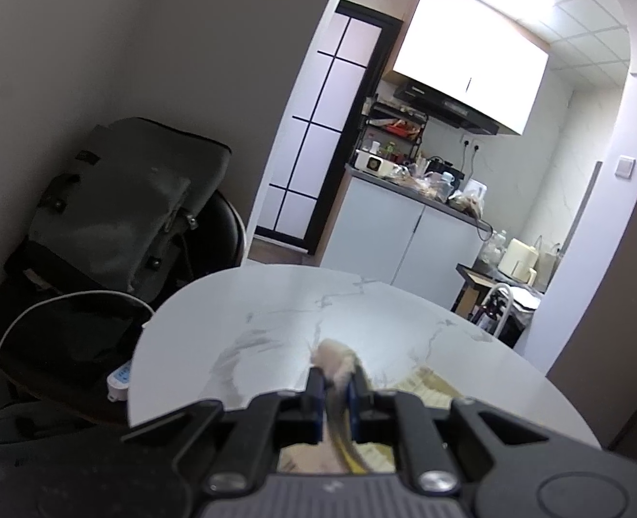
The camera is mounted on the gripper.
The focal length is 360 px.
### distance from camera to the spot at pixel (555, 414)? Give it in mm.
373 millimeters

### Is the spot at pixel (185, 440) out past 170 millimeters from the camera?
no

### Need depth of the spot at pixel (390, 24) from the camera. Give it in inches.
86.4 inches

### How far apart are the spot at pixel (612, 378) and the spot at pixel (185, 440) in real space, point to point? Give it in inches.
67.8 inches

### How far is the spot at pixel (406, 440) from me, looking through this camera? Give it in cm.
7.1 centimeters

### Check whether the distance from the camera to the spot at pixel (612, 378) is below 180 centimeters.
yes

